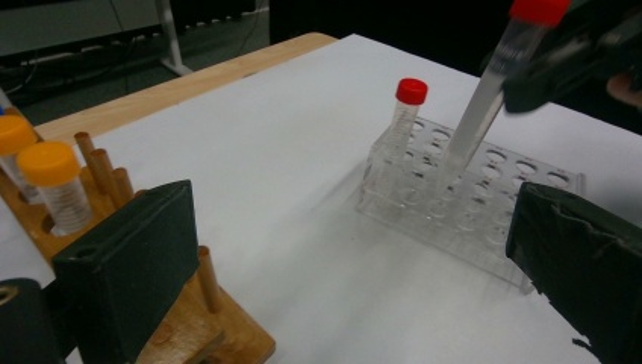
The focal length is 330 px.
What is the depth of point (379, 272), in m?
0.262
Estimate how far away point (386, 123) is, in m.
0.422
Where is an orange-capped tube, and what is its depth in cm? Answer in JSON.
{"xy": [47, 163], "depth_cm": 14.3}
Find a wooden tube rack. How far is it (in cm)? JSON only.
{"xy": [208, 332], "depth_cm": 13.6}
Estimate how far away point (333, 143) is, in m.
0.383
